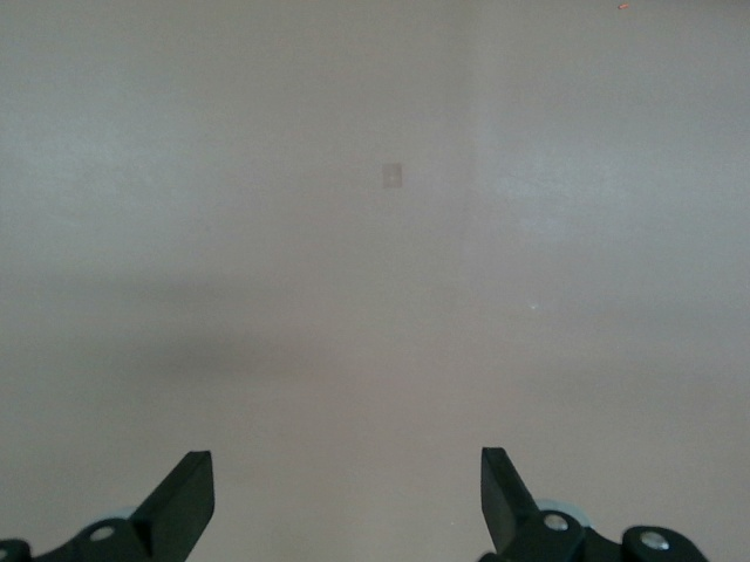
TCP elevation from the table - 41.2 centimetres.
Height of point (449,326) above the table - 0.0 centimetres.
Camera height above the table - 56.5 centimetres.
